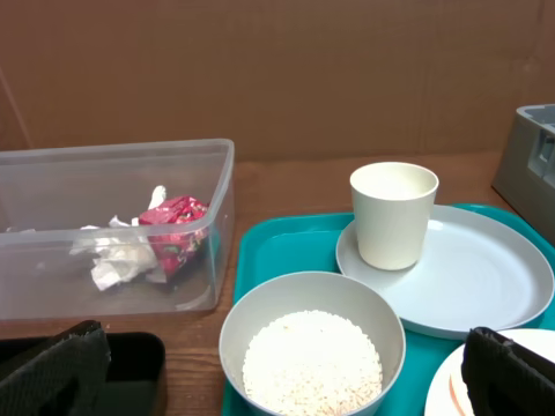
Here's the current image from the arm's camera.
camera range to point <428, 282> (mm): 339
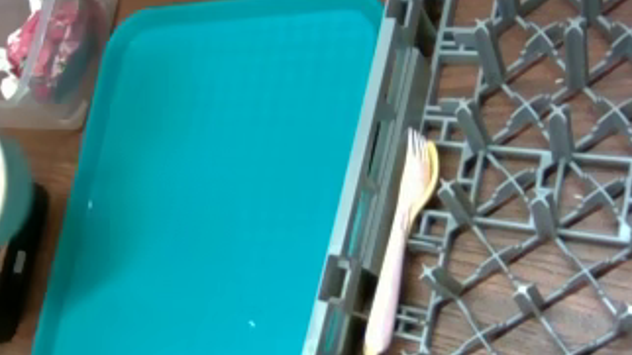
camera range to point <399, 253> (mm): 442
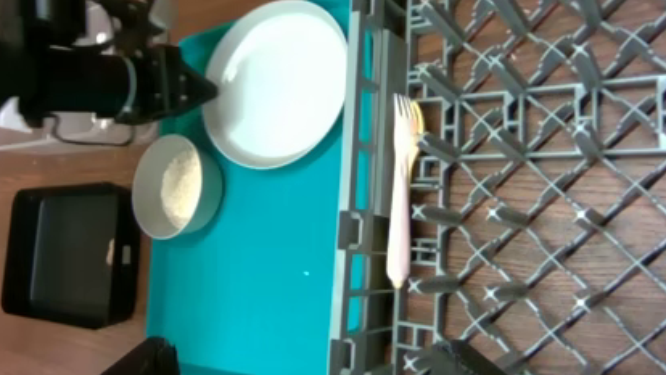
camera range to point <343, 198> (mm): 400
